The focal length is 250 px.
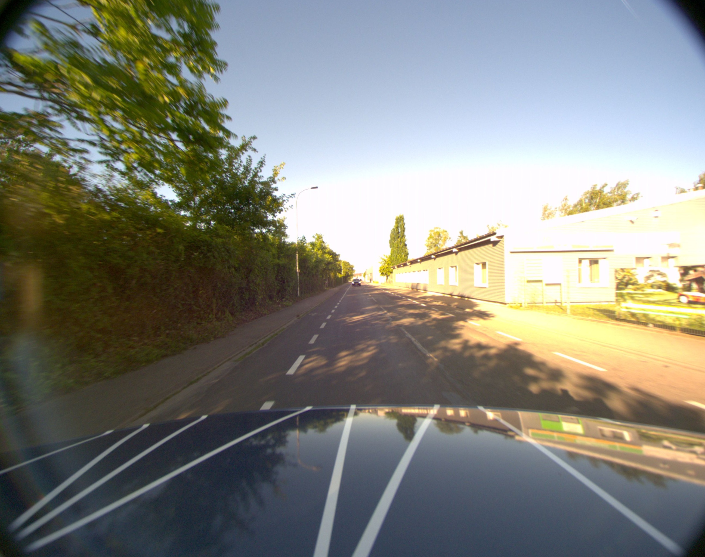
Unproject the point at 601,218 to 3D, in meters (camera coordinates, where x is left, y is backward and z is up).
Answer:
(-12.07, -12.08, 3.06)

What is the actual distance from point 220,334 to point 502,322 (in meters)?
9.76

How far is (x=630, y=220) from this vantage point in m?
12.0

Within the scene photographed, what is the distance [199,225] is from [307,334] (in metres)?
5.46

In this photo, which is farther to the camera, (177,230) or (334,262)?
(334,262)

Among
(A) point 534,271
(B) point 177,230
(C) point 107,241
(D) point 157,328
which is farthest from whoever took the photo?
(A) point 534,271

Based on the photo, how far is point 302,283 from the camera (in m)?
20.6

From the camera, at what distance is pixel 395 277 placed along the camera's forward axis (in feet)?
153

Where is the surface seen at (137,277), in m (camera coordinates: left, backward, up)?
(4.55, -5.20, 0.07)

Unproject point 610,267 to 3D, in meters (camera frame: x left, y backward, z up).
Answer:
(-12.61, -12.15, 0.68)

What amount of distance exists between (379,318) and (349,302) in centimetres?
765

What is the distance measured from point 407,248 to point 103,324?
50.3 m

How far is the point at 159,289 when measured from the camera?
5725mm

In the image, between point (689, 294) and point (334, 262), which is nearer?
point (689, 294)

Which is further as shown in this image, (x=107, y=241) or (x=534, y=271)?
(x=534, y=271)

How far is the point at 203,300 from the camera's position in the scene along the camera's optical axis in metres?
7.29

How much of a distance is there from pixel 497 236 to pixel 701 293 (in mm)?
7071

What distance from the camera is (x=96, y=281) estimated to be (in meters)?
4.83

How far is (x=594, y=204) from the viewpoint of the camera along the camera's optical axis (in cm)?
5132

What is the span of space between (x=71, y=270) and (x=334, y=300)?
55.9 feet

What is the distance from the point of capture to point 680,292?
593 centimetres

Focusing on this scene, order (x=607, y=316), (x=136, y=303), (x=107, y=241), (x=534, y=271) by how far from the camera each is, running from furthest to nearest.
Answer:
(x=534, y=271) → (x=607, y=316) → (x=136, y=303) → (x=107, y=241)

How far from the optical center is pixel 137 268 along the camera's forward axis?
488 cm
